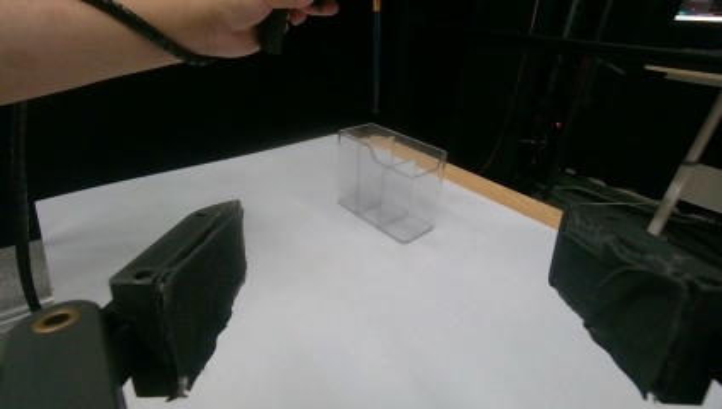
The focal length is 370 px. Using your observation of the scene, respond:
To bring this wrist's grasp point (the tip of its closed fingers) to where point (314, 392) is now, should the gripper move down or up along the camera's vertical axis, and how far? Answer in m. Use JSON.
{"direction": "down", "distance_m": 0.130}

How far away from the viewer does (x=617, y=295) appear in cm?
7.1

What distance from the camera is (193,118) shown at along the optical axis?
1.065m

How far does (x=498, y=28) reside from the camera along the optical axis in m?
1.340

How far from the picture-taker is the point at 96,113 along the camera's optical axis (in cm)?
95.2

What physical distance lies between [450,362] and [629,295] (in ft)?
0.824

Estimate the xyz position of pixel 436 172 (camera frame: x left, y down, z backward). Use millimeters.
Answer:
(-84, -34, -410)

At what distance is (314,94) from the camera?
1251 millimetres

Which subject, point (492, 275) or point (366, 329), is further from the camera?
point (492, 275)

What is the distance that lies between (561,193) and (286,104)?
5.035ft

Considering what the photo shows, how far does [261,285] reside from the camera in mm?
362

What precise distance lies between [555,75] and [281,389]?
2154mm

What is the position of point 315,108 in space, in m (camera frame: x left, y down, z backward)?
(0.153, -0.330, -1.277)

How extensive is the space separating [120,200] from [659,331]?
562 mm

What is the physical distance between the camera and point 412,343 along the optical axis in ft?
1.014

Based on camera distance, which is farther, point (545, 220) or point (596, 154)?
point (596, 154)

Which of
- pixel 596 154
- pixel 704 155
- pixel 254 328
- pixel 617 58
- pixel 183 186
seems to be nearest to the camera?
pixel 254 328

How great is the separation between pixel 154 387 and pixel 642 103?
2.317 metres

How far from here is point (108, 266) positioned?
37.5cm

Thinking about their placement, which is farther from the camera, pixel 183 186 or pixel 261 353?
pixel 183 186

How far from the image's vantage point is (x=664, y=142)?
5.922 feet

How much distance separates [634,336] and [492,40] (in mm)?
1297

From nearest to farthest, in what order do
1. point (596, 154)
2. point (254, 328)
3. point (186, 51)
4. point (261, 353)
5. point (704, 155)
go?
point (261, 353) < point (254, 328) < point (186, 51) < point (704, 155) < point (596, 154)

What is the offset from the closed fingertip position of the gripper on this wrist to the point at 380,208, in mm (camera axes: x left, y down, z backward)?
(-15, -1, -328)

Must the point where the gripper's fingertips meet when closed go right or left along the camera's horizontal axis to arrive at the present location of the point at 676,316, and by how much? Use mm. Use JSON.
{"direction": "right", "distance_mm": 43}

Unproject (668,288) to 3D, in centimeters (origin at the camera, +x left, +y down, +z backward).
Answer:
(-5.2, 1.4, -6.2)

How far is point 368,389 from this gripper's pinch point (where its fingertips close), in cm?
20.5
